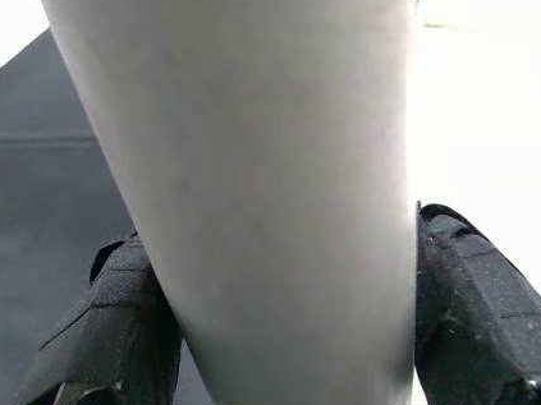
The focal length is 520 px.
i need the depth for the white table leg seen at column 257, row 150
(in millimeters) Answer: 51 mm
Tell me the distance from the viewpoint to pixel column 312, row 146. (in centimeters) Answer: 5.1 cm
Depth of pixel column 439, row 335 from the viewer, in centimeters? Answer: 7.3 cm
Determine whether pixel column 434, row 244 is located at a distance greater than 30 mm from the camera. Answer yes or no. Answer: Yes
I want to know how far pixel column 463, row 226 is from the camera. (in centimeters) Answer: 8.0 cm
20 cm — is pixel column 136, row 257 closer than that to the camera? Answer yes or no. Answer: Yes
